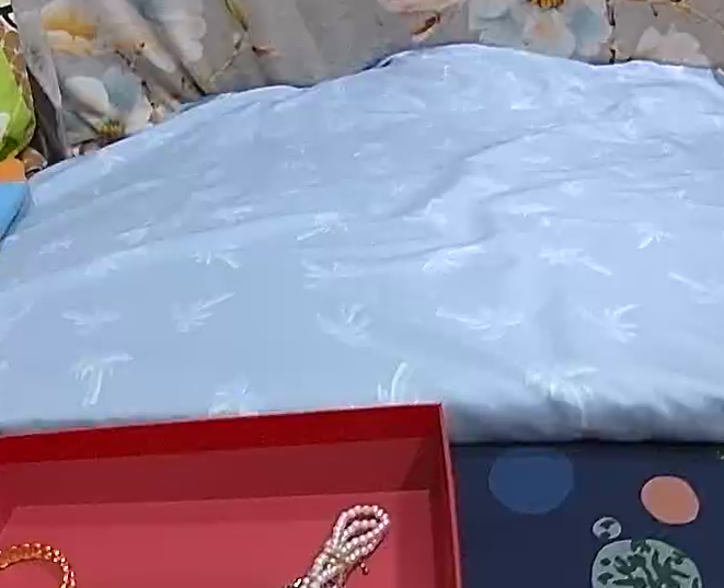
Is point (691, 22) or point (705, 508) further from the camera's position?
point (691, 22)

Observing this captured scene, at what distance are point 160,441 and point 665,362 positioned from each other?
0.266m

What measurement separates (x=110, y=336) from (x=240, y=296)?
91 millimetres

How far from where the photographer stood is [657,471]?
0.313 meters

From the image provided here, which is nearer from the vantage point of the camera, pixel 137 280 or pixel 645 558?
pixel 645 558

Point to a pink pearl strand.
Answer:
(345, 549)

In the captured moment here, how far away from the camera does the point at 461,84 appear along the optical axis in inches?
37.80

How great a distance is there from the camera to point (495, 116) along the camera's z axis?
85.0 centimetres

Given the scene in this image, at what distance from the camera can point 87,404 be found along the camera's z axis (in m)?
0.354

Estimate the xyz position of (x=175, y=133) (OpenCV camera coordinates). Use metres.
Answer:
(-0.255, -0.239, 0.936)

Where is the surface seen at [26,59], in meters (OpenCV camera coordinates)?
(-0.476, -0.382, 0.899)

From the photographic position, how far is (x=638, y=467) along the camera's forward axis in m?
0.317

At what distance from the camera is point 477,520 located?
0.295m

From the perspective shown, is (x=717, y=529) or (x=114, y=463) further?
(x=114, y=463)

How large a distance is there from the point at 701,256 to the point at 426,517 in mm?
316

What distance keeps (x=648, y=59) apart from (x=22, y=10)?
3.111 feet

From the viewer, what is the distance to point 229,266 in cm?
50.1

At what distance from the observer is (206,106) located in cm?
101.1
